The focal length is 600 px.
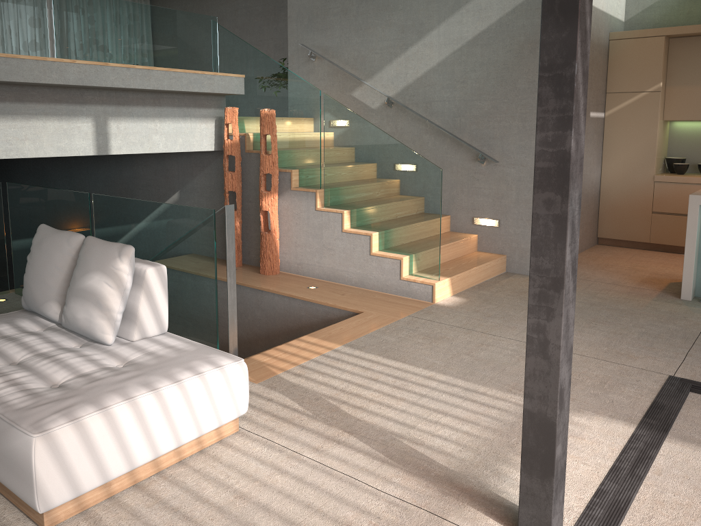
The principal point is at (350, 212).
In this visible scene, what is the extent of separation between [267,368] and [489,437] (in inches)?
56.1

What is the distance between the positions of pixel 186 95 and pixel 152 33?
0.69m

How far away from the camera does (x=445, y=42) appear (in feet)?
20.6

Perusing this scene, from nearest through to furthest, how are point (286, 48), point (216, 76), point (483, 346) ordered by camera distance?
point (483, 346)
point (216, 76)
point (286, 48)

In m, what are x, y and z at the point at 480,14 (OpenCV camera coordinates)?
(1.29, -1.97, 6.00)

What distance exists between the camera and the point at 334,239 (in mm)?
5644

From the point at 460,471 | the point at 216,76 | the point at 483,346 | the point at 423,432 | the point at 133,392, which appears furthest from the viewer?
the point at 216,76

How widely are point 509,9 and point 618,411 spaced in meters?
4.01

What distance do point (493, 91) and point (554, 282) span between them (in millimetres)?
4317

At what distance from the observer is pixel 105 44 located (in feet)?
17.0

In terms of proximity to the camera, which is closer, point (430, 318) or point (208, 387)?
point (208, 387)

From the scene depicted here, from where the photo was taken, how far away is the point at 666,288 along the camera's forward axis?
217 inches

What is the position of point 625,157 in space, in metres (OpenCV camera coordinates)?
(3.29, -0.66, 7.23)

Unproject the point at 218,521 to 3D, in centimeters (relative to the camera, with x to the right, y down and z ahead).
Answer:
(-49, 115, 226)

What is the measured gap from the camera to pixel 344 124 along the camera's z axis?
5.53 m

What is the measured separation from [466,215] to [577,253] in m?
4.31

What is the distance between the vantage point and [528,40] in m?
5.74

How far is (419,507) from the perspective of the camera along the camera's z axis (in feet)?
7.67

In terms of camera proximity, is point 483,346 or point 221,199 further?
point 221,199

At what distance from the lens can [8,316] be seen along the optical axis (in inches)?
134

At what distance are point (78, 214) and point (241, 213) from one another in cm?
202

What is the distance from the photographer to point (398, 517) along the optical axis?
2.28 meters
